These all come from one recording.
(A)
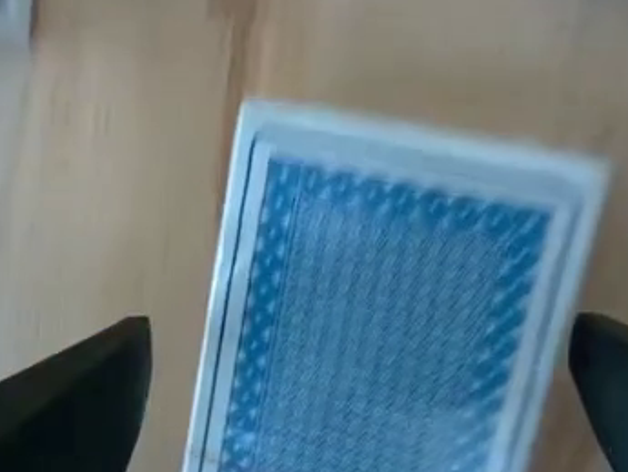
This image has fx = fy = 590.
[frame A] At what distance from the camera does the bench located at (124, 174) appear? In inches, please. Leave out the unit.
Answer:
5.3
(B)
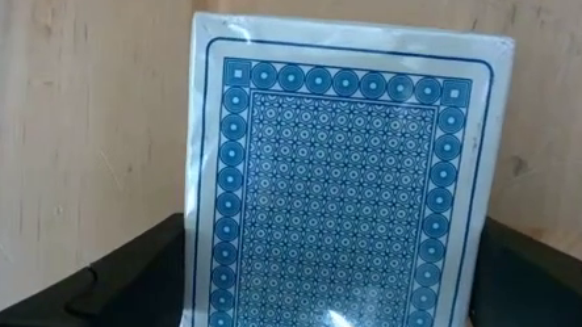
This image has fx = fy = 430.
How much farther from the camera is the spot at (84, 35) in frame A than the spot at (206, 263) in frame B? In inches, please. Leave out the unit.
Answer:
1.5
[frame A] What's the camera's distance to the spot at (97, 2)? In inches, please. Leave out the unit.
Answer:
5.1
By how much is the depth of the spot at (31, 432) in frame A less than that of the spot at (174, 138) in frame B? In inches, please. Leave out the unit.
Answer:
1.1
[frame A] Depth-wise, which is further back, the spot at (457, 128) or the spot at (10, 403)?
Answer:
spot at (457, 128)
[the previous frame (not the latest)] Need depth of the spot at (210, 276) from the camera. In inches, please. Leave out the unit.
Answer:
5.3
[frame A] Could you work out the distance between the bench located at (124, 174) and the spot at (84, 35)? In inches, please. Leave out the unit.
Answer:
1.3
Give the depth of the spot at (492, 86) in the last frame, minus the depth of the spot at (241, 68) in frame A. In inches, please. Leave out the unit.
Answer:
-1.7
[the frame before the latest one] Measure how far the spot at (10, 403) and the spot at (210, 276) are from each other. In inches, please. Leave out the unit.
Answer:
2.6
